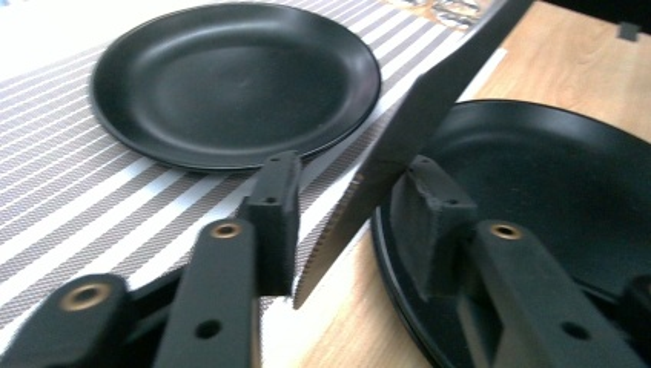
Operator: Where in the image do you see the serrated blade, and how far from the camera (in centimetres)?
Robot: (415,121), 8 cm
